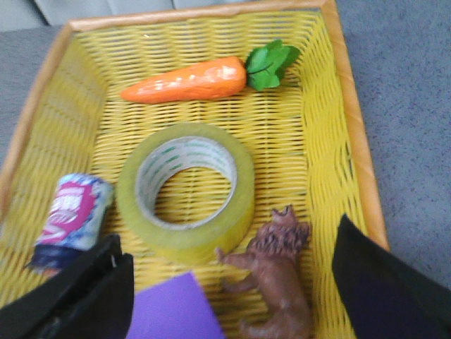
1. Spin the picture a full turn in its own plane. Which side of the tape is the brown toy animal on then, left or right?
right
2. The yellow basket at pixel (301, 130) lands on which side, left or right, if the image is flipped side-to-side?
left
3. If you number the objects in this photo along a horizontal line so that the brown toy animal gets a smaller number than the tape, do you start counting from the left or right?
right
4. First claim: the tape is closer to the camera than the purple block at pixel (173, 310). Second claim: the purple block at pixel (173, 310) is closer to the camera than the tape. Which should be rejected, the first claim or the second claim?
the first claim
5. A time-of-flight sensor at the camera times light round trips. Which gives the shorter round trip: the purple block at pixel (173, 310) or the tape?
the purple block
